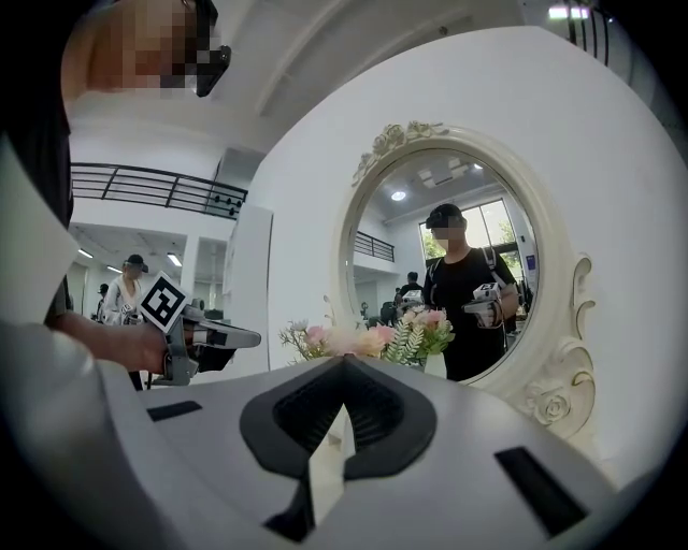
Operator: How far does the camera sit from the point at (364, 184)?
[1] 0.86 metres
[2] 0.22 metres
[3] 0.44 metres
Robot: 3
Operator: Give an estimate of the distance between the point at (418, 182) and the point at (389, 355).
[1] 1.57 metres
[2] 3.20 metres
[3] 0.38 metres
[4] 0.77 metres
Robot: 3
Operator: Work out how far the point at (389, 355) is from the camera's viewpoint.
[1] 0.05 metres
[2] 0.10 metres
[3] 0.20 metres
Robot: 3
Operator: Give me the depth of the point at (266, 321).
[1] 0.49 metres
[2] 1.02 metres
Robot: 2
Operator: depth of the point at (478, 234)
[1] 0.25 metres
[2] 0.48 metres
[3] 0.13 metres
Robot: 1
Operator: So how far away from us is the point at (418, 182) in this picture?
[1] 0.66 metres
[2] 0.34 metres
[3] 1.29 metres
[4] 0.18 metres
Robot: 2
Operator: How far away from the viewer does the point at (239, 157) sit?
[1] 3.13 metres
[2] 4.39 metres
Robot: 1
